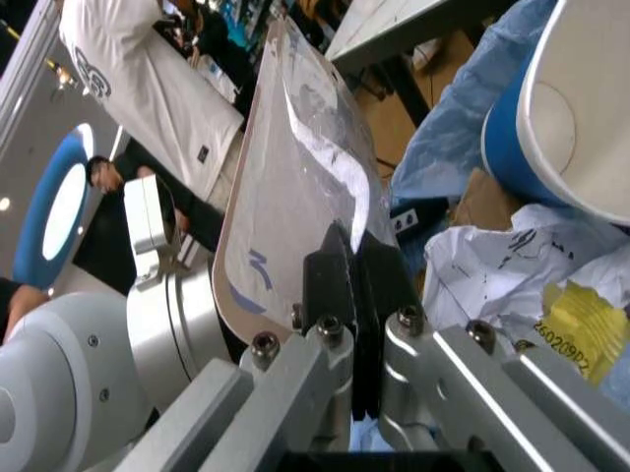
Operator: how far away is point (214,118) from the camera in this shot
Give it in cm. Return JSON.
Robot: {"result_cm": 117.8}
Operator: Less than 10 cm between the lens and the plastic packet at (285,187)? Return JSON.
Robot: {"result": false}
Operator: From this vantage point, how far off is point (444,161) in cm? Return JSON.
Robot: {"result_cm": 26.1}
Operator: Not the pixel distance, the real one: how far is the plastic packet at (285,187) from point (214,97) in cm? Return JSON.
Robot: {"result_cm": 115.2}
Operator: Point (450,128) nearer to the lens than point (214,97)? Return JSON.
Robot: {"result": true}
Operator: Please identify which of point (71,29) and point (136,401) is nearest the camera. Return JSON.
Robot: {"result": "point (136,401)"}
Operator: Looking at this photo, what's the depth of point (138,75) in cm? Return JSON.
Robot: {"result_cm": 107.3}
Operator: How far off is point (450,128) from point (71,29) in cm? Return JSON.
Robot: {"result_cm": 122.7}
